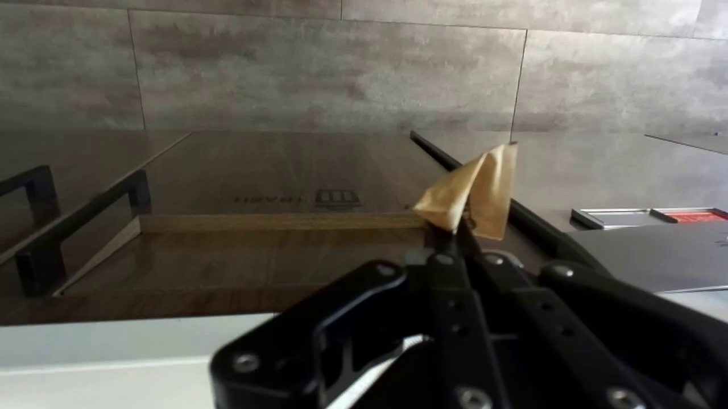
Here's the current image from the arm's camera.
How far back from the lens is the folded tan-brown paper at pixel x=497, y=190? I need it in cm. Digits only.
15.1
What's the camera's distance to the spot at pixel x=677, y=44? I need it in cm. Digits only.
106.2
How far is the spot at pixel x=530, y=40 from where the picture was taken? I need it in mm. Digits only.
1020
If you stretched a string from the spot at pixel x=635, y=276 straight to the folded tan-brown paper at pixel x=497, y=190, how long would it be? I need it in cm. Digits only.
25.7
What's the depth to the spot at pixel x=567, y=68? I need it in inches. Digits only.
41.4
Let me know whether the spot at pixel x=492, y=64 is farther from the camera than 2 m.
No
